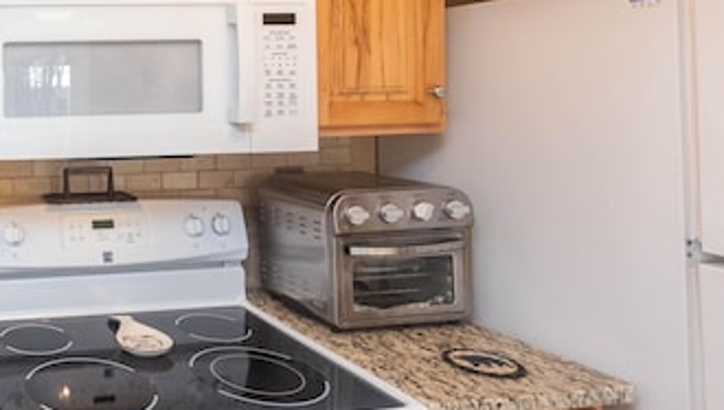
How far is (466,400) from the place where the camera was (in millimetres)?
1731

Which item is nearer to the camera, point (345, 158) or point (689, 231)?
point (689, 231)

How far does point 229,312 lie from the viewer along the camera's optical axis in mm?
2317

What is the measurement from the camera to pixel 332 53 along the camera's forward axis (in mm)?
2150

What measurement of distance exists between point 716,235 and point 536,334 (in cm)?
56

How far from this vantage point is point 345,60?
2.16 m

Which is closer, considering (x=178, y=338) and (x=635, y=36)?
(x=635, y=36)

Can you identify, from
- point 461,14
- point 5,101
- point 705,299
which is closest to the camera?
point 705,299

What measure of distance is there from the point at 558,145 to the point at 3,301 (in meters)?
1.22

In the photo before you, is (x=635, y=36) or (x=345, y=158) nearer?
(x=635, y=36)

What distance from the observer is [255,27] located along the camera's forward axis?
2036 millimetres

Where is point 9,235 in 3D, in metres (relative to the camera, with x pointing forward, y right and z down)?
(2.16, -0.76, 0.07)

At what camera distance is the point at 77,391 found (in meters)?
1.75

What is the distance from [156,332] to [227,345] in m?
0.15

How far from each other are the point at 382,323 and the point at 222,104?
573 mm

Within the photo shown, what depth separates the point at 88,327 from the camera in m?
2.17

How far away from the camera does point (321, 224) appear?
2150 millimetres

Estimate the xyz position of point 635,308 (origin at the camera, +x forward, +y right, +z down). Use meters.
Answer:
(1.80, 0.47, 0.18)

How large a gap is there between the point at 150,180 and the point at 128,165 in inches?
2.6

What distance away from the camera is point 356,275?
2.15m

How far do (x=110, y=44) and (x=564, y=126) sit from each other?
89 centimetres

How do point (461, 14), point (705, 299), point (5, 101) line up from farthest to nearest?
point (461, 14) > point (5, 101) > point (705, 299)

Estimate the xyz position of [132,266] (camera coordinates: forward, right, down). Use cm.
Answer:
(229, -52, 14)
